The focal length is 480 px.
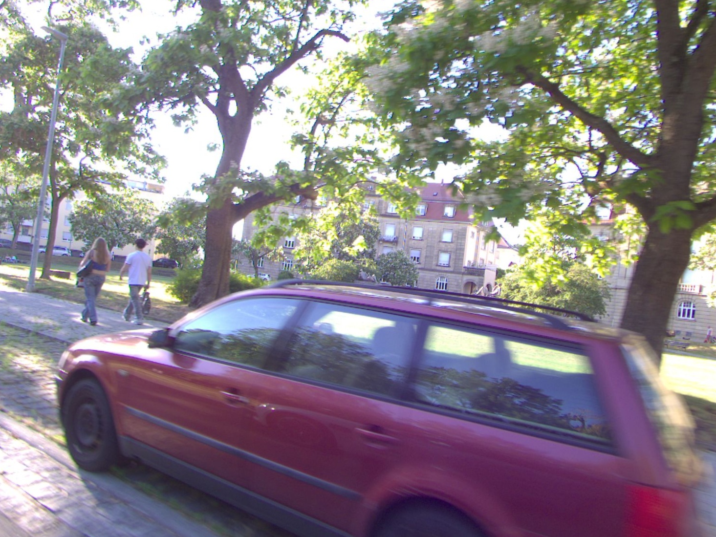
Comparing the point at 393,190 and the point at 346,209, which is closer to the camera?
the point at 393,190

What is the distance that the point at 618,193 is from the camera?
7.13m

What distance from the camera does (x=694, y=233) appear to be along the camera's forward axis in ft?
21.7

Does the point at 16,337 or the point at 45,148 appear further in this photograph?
the point at 45,148

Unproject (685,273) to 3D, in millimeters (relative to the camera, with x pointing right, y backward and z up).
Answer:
(4835, -6827, -69)

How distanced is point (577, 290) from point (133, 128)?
39288mm

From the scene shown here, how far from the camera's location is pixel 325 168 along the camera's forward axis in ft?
34.6

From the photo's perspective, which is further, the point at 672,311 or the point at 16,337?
the point at 16,337

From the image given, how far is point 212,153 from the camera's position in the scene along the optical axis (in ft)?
43.9

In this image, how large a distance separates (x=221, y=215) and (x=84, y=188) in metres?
8.88

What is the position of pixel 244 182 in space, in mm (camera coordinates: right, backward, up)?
(-2377, -10425, 1750)

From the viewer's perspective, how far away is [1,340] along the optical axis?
770 cm

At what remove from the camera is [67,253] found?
73038 mm

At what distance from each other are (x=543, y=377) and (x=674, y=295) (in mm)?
5019

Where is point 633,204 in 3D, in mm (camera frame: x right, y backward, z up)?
(4596, -7836, 1032)

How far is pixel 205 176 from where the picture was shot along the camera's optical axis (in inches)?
485

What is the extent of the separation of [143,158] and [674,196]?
15472 millimetres

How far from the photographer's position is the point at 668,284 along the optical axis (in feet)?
22.3

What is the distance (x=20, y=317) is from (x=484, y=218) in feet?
29.4

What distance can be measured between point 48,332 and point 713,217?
10424 millimetres

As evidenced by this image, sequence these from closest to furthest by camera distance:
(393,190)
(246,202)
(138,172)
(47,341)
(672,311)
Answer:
(672,311), (47,341), (246,202), (393,190), (138,172)

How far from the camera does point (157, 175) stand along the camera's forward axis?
64.3ft

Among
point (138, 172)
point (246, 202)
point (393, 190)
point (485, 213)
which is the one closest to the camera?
point (485, 213)
